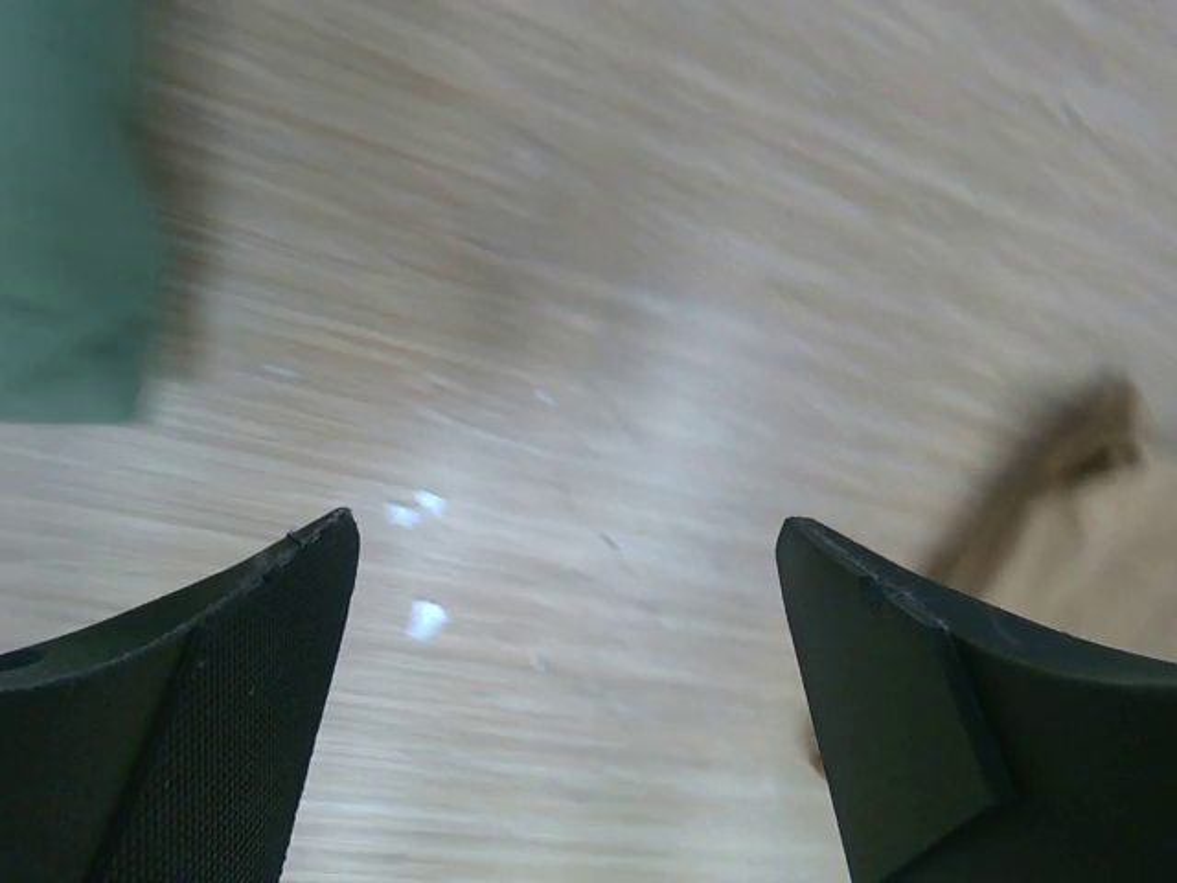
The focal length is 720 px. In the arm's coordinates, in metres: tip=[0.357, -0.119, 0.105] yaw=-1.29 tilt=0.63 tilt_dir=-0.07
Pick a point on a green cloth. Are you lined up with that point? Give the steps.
Green cloth: pixel (79, 221)
Going straight down, the gripper lands at: (506, 420)
Error right in the image ≈ -0.103 m
Error up in the image ≈ 0.062 m
Image right, in the arm's axes = (cos(yaw), sin(yaw)) = (cos(-1.29), sin(-1.29)) = (0.277, -0.961)
Image up, in the arm's axes = (-sin(yaw), cos(yaw)) = (0.961, 0.277)
Move = error right · image right + error up · image up = -0.103 · (0.277, -0.961) + 0.062 · (0.961, 0.277) = (0.031, 0.116) m
New position = tip + move = (0.357, -0.119) + (0.031, 0.116) = (0.388, -0.003) m
Distance to move = √(0.031² + 0.116²) = 0.120 m
Lined up (within 0.02 m)? 0.120 ≥ 0.02, so no
